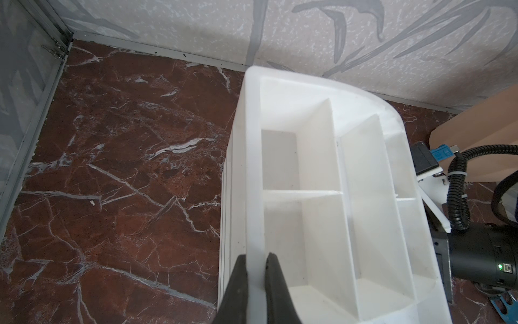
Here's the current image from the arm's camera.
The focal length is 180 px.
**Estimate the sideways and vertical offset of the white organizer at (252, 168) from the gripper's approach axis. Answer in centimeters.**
Left: 0.3 centimeters; up: 4.5 centimeters.

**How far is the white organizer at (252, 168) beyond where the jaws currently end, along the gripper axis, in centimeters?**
1.5 centimeters.

